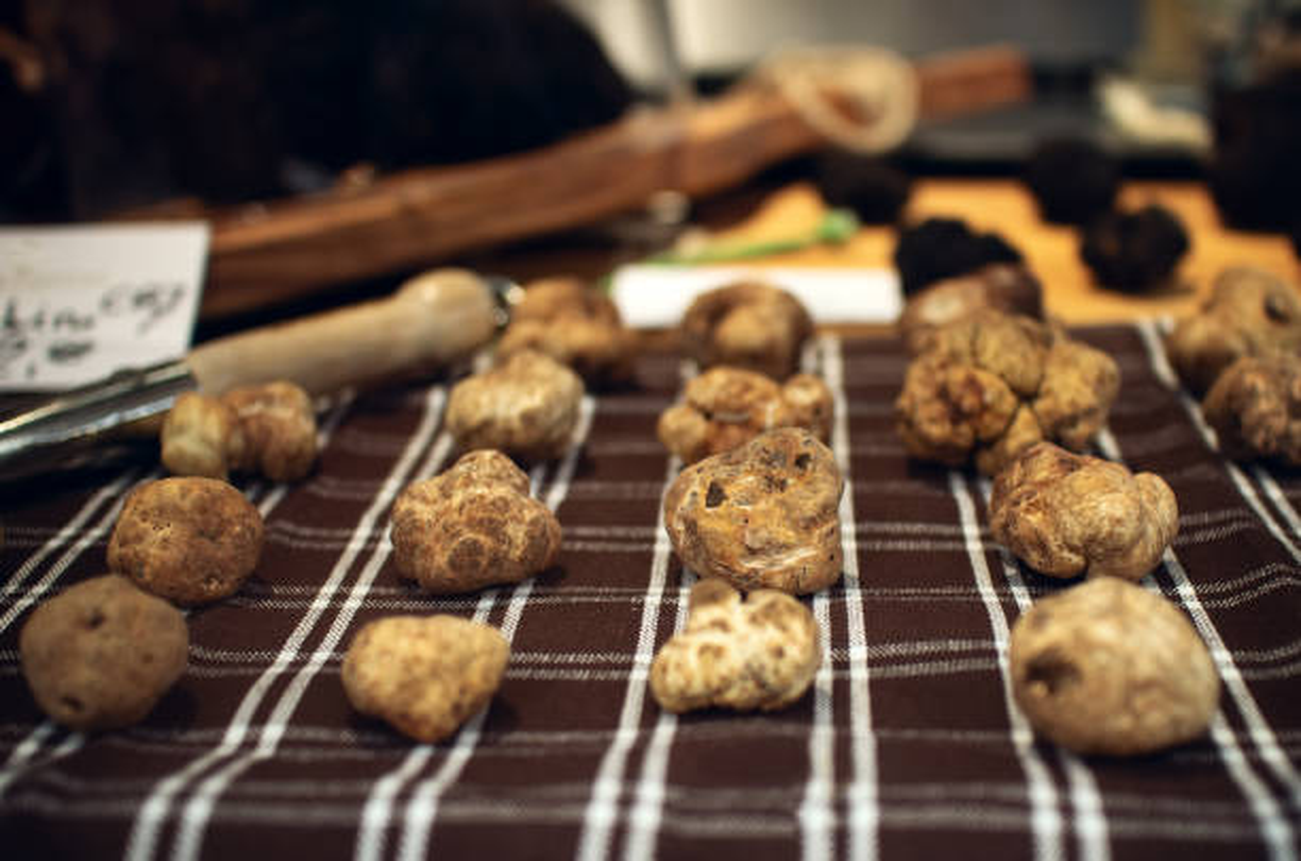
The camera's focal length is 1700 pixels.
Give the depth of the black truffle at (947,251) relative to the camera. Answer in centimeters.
62.8cm
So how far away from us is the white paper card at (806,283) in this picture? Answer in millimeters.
695mm
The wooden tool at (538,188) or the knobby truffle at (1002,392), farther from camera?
The wooden tool
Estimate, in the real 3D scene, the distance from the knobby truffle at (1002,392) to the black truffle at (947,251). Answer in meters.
0.123m
